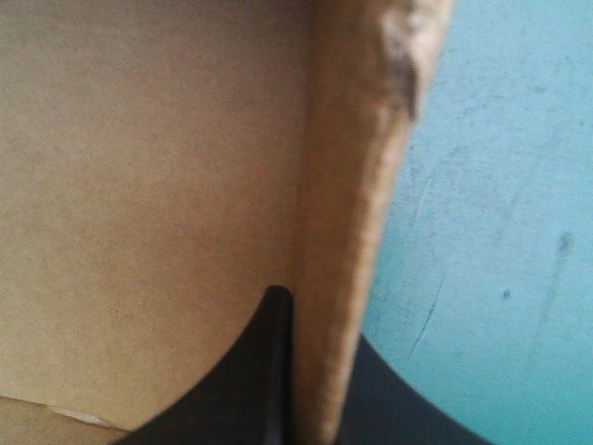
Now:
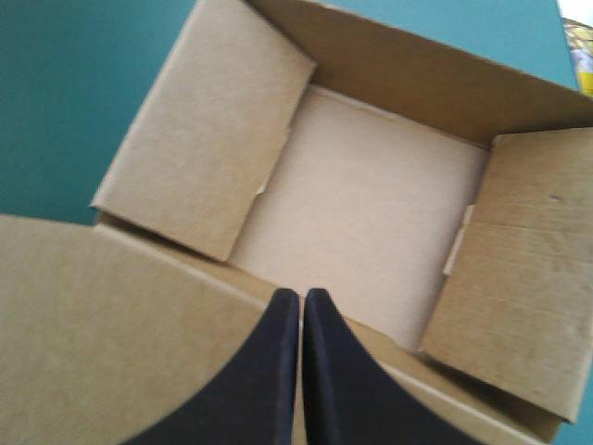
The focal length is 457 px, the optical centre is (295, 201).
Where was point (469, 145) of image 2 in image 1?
out of view
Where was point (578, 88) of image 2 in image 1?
out of view
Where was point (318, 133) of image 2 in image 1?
out of view
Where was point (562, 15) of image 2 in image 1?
out of view
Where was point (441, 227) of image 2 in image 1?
out of view
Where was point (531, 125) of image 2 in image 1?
out of view
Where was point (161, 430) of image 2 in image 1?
on the gripper
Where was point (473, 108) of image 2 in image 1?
out of view
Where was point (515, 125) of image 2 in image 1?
out of view
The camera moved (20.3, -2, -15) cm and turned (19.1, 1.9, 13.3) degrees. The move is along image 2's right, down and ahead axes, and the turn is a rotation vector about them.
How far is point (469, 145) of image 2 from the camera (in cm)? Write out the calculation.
Match in image 1: out of view, so can't triangulate
Depth by eye ≈ 39.0 cm
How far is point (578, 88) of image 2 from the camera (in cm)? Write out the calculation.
Match in image 1: out of view, so can't triangulate
Depth by eye ≈ 39.4 cm
